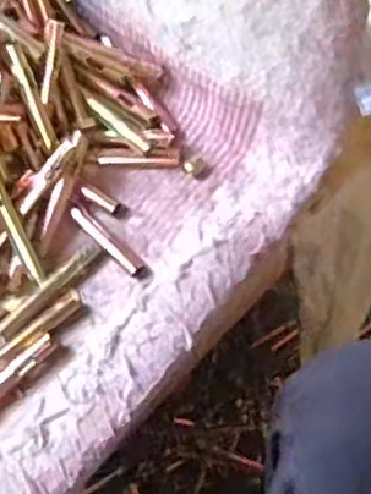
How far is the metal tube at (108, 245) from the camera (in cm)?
46.0
